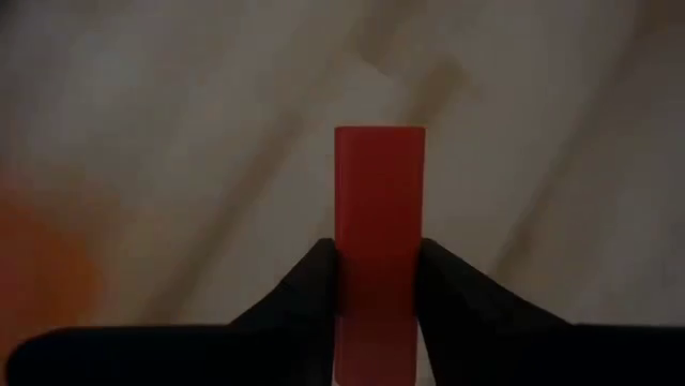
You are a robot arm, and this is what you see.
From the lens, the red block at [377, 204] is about nine centimetres away.
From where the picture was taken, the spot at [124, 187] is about twenty-two centimetres away.
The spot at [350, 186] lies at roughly nine centimetres from the camera.
